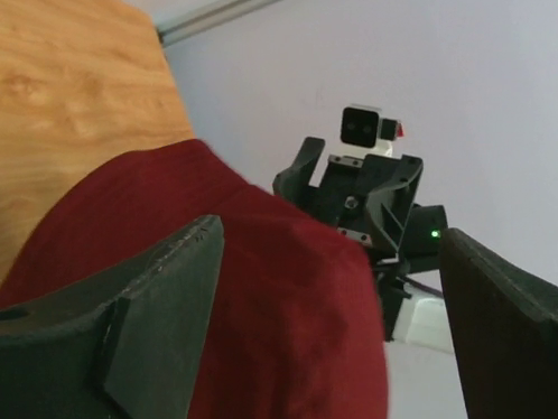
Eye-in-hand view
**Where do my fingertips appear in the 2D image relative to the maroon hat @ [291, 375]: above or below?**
above

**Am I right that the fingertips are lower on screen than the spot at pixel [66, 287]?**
no

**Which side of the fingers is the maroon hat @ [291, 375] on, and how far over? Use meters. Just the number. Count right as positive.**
-0.014

